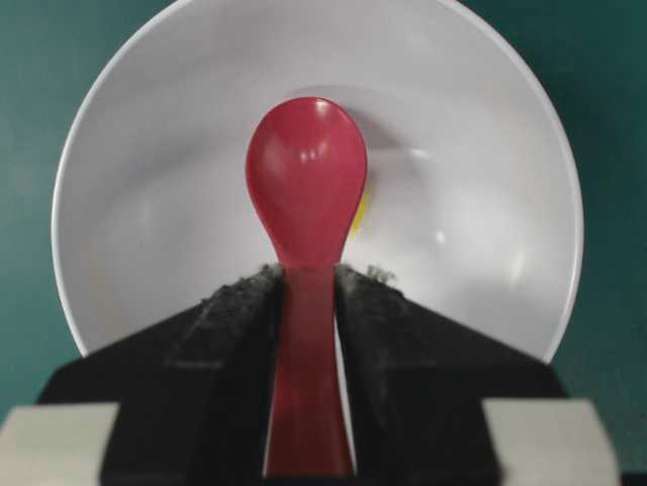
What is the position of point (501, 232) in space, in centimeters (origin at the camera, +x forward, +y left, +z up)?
(21.8, -6.1, 0.7)

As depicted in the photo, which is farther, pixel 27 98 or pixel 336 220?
pixel 27 98

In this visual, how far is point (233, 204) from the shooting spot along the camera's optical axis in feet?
0.807

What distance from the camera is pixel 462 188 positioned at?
23.0 centimetres

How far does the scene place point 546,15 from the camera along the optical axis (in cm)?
25.3

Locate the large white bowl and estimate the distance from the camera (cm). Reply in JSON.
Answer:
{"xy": [485, 152], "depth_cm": 21.8}

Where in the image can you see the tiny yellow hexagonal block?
[359,215]

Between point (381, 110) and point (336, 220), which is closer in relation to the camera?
point (336, 220)

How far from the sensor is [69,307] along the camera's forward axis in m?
0.204

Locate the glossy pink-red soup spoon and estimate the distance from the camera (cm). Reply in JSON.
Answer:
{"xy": [305, 193], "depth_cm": 18.3}

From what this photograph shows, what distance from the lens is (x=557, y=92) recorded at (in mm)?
253

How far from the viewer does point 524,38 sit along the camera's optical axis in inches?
9.99

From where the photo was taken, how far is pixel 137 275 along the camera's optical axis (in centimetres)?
22.5

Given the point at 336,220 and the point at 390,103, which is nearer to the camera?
the point at 336,220

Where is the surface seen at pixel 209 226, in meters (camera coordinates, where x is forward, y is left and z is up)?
(0.244, 0.041, 0.010)

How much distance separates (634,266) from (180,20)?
0.186 meters

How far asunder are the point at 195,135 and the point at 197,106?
0.011 m

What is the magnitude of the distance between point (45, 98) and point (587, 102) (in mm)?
217

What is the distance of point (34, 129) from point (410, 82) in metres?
0.157

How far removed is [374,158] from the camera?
9.59 inches
